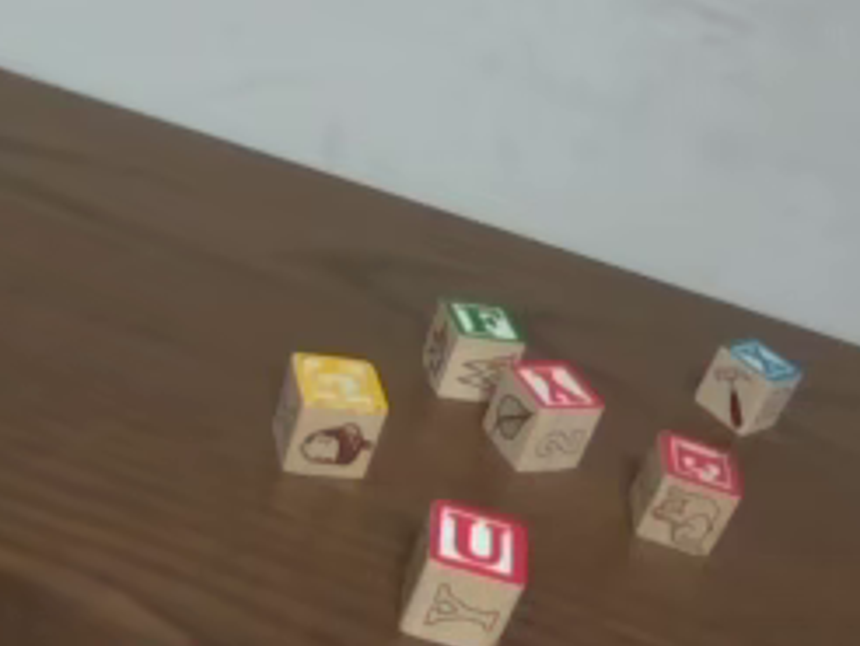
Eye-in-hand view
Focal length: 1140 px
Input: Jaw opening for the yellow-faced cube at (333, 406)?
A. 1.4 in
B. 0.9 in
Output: A
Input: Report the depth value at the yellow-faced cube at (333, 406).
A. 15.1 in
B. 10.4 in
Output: A
